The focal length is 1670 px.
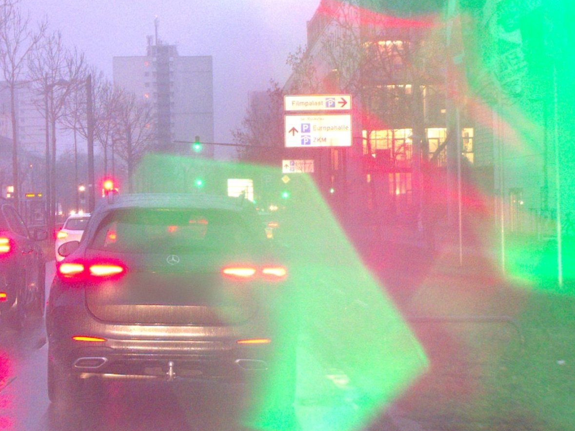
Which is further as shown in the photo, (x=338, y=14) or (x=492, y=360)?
(x=338, y=14)

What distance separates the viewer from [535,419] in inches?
451

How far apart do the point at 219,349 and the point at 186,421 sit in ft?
1.78

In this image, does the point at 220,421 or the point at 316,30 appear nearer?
the point at 220,421

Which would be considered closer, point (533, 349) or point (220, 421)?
point (220, 421)

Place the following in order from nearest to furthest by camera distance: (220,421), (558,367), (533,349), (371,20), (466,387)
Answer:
(220,421)
(466,387)
(558,367)
(533,349)
(371,20)

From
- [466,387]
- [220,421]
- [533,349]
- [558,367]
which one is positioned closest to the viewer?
[220,421]

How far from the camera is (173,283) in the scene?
11.5m

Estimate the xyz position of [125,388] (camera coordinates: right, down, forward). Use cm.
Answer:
(-111, 119, 1148)

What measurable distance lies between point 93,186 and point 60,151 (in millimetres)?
339

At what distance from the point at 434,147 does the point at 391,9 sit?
4.20 m

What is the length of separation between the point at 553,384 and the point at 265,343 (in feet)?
9.78

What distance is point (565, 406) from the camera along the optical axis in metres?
12.0

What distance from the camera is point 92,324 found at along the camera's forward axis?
1153 cm

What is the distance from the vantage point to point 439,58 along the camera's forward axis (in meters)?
48.9

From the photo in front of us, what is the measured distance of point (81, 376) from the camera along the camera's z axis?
11.3 metres

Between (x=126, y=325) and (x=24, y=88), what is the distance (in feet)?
144

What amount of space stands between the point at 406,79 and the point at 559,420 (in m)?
38.0

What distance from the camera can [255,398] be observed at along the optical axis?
11445 millimetres

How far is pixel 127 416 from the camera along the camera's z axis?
11.4 meters

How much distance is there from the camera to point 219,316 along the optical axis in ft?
37.7

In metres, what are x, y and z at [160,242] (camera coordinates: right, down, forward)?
(-0.87, 0.18, 11.49)

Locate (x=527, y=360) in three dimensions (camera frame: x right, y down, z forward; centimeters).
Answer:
(220, 132, 1542)
